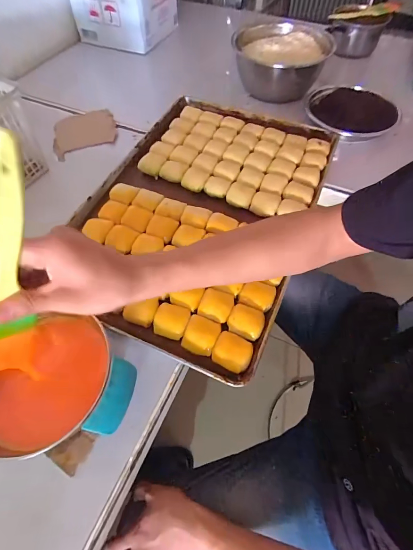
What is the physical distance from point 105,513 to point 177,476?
123 mm

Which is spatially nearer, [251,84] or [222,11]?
[251,84]

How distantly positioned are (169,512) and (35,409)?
0.740 ft

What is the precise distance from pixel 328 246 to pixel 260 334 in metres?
0.16

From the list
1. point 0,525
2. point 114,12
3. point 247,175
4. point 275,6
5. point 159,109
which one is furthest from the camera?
point 275,6

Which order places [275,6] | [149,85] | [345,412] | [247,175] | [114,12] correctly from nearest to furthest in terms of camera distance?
[345,412], [247,175], [114,12], [149,85], [275,6]

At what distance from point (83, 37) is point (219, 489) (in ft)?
4.00

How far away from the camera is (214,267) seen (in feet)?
0.99

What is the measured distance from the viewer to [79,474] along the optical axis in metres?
0.36

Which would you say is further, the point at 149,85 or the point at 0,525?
the point at 149,85

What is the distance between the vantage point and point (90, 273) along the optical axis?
0.789 ft

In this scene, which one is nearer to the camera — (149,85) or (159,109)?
(149,85)

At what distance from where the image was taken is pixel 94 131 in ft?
2.30

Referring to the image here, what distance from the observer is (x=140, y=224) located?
0.54 m

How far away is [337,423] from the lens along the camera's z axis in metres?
0.44

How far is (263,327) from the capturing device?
0.43m

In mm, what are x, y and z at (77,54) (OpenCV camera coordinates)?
(-406, -696, 927)

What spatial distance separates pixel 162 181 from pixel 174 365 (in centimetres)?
36.8

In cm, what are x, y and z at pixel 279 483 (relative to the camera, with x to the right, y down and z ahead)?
(10.3, 29.4, 41.4)

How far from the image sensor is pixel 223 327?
1.422 ft

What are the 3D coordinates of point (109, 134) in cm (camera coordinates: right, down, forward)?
(-23.4, -33.7, 70.7)

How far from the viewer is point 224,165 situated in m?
0.60

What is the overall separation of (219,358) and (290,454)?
18.8cm
